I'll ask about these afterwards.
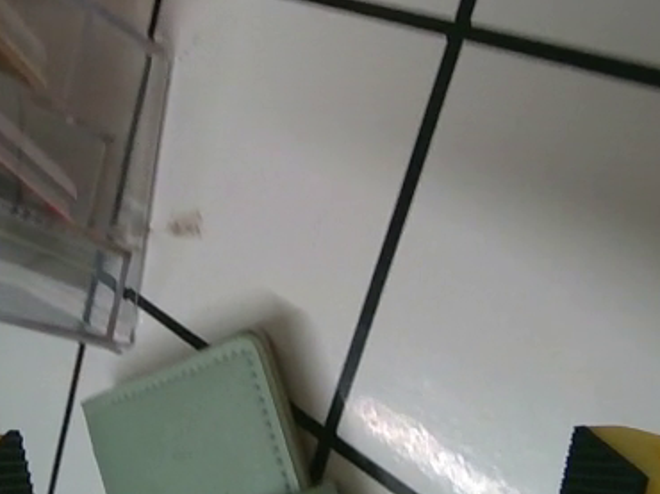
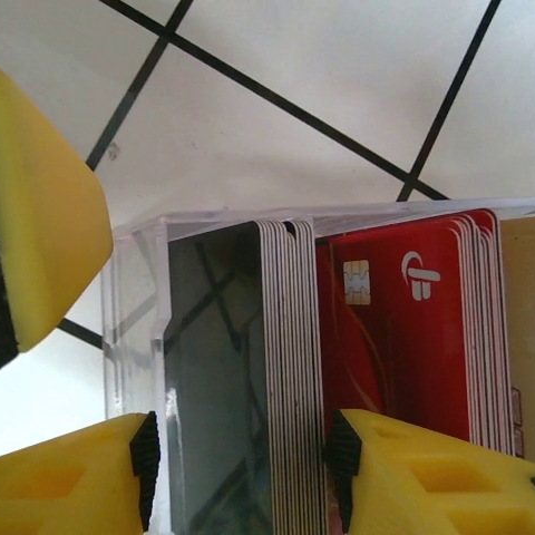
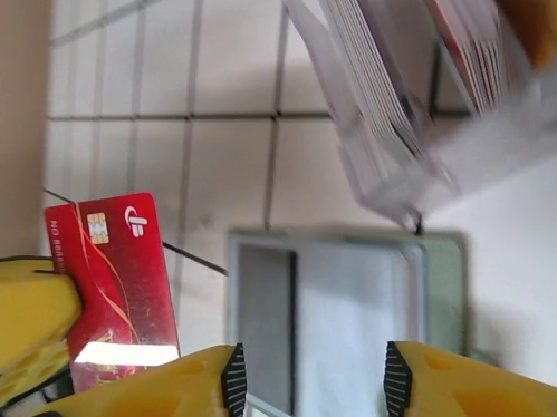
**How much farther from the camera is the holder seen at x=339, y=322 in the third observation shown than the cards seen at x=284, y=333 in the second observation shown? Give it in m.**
0.118 m.

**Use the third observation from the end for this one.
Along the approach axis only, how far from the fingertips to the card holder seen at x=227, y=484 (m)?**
Roughly 0.061 m.

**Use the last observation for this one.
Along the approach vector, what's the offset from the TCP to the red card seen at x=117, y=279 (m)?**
Roughly 0.059 m.

